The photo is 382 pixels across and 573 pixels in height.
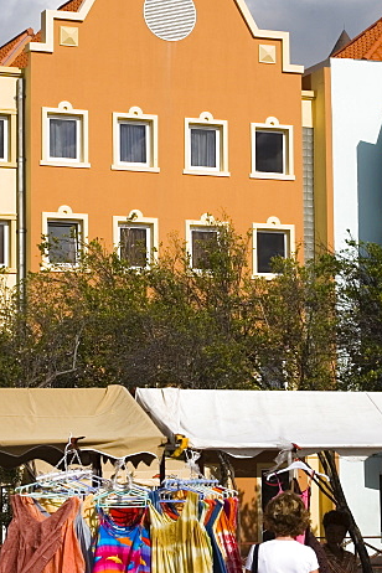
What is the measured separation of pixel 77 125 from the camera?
4125 cm

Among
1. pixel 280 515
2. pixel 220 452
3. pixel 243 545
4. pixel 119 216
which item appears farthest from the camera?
pixel 119 216

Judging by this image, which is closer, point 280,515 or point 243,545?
point 280,515

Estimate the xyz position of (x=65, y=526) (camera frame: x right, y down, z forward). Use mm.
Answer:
(-903, 1720, 11356)

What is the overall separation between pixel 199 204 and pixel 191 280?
4.17 m

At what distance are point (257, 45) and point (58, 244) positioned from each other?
8474 millimetres

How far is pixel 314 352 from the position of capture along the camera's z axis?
3750 cm

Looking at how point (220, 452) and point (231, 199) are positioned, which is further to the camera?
point (231, 199)

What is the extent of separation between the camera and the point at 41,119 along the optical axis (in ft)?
133

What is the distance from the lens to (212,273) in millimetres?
38632

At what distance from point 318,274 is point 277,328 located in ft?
7.49

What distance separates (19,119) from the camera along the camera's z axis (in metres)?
40.8

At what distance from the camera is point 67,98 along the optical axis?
41.0m

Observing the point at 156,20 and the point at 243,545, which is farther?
the point at 156,20

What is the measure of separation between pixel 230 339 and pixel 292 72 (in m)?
10.0

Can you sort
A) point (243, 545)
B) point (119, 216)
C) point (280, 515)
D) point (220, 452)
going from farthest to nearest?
point (119, 216) → point (243, 545) → point (220, 452) → point (280, 515)

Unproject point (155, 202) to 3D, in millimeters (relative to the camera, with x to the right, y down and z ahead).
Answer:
(-926, -2194, 41370)

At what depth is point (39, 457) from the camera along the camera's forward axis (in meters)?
13.3

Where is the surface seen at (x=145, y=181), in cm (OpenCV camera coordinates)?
(-119, -275, 4136)

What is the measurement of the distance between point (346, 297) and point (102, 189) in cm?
708

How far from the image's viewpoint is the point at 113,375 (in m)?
34.6

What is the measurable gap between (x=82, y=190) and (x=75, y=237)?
4.42 ft

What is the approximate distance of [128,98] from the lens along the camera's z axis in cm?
4148
